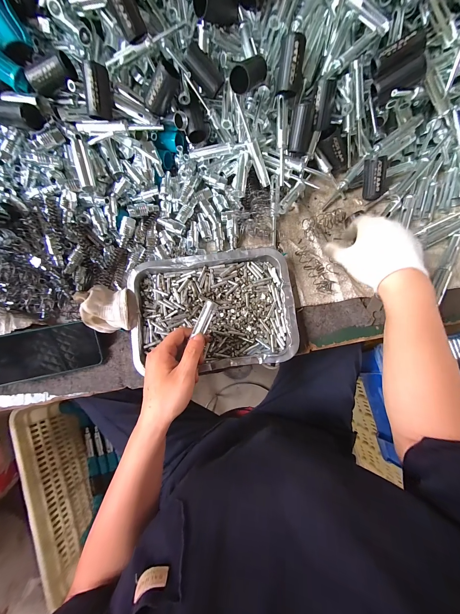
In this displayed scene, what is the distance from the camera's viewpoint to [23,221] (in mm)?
335

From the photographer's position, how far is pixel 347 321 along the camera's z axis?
0.372 meters

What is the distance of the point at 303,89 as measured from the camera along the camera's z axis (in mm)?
375

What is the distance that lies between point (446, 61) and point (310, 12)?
229mm

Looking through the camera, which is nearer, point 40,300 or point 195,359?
point 195,359

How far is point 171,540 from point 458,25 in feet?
2.537

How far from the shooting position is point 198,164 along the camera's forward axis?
405mm

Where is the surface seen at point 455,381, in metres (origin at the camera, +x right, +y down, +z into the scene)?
(0.273, 0.090, 0.272)

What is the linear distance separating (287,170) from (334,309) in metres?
0.257

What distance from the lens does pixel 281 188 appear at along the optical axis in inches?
16.83

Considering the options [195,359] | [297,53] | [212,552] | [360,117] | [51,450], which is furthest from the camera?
[51,450]

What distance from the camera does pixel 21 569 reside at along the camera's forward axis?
75.7cm

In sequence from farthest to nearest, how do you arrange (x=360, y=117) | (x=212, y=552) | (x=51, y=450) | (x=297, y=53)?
(x=51, y=450) → (x=360, y=117) → (x=297, y=53) → (x=212, y=552)

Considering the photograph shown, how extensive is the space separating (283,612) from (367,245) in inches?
14.03

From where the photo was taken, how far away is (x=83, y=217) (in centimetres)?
37.7

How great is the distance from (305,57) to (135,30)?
0.256 m

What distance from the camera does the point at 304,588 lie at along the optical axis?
0.551ft

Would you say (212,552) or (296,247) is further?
(296,247)

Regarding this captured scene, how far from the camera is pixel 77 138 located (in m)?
0.351

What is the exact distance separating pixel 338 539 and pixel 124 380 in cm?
32.5

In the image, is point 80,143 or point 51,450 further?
point 51,450

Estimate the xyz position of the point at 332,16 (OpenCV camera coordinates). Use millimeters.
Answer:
(156, -441, 342)

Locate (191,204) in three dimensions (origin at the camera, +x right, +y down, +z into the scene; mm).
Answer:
(-68, -182, 398)
